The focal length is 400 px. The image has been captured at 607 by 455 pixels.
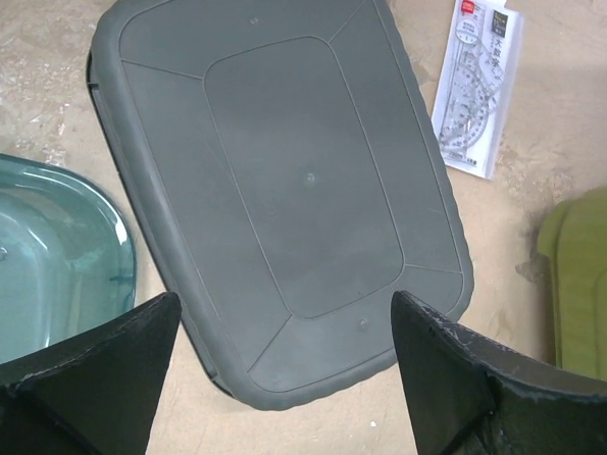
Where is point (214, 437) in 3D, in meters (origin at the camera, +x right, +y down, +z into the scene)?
(-0.076, 0.180, 0.336)

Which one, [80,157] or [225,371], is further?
[80,157]

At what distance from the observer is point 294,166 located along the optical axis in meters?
0.29

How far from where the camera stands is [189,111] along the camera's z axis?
0.27 m

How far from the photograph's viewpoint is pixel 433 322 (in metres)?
0.11

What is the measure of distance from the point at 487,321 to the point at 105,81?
39.9 cm

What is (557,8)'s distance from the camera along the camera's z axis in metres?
0.42

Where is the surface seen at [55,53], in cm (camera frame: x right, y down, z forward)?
(-19.1, -13.4, 30.5)

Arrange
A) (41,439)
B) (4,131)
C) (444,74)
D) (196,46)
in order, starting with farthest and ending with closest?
(444,74) > (4,131) > (196,46) > (41,439)

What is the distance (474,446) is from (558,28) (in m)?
0.49

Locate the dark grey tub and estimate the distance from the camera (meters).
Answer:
(282, 169), 0.286 meters

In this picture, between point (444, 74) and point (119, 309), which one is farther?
point (444, 74)

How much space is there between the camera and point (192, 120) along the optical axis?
0.886ft

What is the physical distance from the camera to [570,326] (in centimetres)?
34.8

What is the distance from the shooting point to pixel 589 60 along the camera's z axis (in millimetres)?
435

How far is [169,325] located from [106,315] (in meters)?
0.21

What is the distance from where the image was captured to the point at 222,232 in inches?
10.87

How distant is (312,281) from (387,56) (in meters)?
0.18
